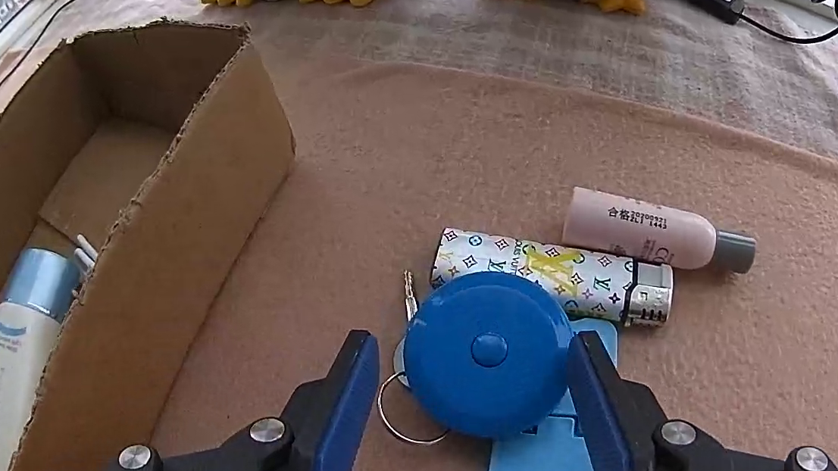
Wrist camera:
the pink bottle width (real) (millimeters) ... 20
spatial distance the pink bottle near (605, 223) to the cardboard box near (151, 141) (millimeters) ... 225
